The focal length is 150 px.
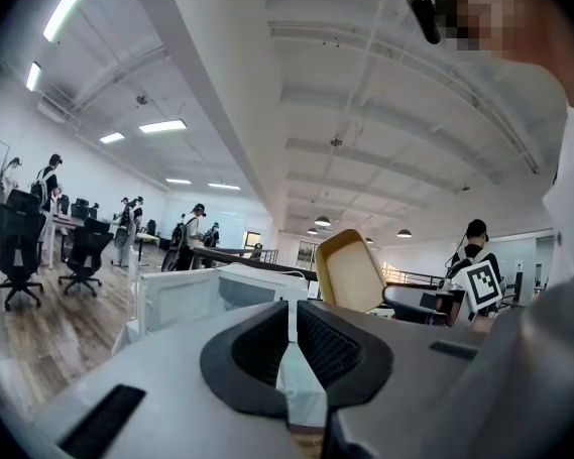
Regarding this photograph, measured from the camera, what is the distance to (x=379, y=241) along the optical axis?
6343 millimetres

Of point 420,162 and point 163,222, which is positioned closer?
point 420,162

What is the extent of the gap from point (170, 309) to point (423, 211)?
7.22 m

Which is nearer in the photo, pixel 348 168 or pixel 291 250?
pixel 348 168

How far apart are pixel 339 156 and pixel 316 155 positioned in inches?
26.08

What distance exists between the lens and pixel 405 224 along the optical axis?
541.2 centimetres

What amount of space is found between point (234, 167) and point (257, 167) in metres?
3.62

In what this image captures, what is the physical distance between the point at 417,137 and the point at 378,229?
524.2 centimetres

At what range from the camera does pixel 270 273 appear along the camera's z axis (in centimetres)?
84.7

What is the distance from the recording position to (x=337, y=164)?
4.09 meters

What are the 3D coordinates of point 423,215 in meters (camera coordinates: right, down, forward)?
(5.288, -0.530, 4.705)

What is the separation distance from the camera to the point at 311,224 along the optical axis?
6.71 m

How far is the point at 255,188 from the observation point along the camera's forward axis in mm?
2824

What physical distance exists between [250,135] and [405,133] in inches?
108.60

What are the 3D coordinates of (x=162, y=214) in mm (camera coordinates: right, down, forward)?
(-5593, -656, 5811)

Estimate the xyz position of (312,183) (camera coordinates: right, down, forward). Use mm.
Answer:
(852, -1580, 4994)

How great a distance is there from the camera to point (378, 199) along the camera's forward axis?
5.09m

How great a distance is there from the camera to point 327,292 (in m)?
0.30

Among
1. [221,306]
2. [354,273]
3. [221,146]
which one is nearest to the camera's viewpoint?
[354,273]

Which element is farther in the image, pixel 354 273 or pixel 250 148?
pixel 250 148

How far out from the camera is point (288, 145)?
3543mm

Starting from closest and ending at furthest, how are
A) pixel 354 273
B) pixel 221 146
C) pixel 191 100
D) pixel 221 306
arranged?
1. pixel 354 273
2. pixel 221 306
3. pixel 191 100
4. pixel 221 146

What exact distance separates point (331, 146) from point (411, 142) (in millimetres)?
1867
